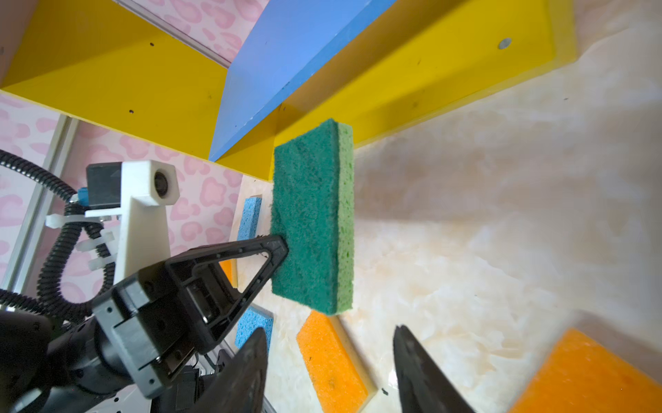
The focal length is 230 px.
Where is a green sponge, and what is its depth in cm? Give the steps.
Pixel: (313, 161)
Opposite edges: (312, 130), (312, 308)
Size in the image = 308 - 130 = 178 px
Actual size: about 11.5 cm
Distance from the camera = focal length * actual size / size in the image = 230 * 11.5 / 178 = 14.9 cm
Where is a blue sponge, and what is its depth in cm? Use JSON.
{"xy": [253, 319], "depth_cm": 45.2}
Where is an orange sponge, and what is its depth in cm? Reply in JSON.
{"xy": [584, 380], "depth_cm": 13.3}
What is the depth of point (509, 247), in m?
0.188
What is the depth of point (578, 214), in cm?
16.3
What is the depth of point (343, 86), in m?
0.388
